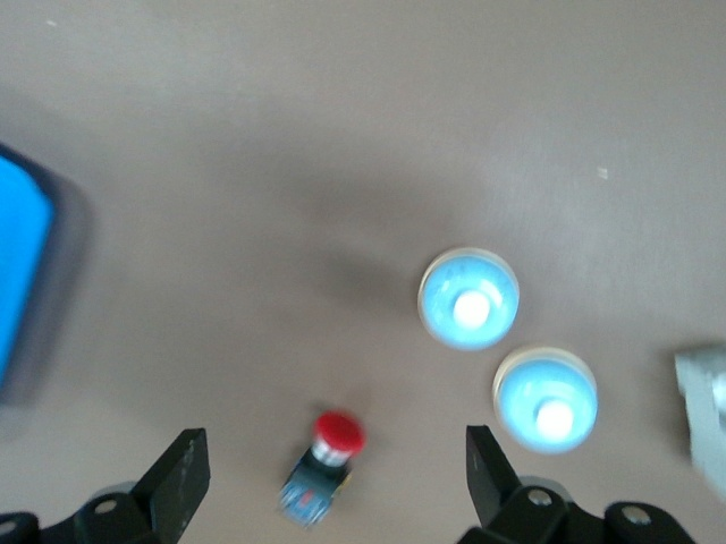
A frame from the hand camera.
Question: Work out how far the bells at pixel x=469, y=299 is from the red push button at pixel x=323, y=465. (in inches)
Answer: 6.3 inches

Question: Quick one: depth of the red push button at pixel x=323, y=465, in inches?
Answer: 12.1 inches

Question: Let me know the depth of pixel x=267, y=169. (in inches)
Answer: 12.2 inches

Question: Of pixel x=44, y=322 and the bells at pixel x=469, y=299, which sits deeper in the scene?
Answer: Pixel x=44, y=322

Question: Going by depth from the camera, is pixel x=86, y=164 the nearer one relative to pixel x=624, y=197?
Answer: Nope

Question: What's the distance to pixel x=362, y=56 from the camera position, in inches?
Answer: 11.3 inches

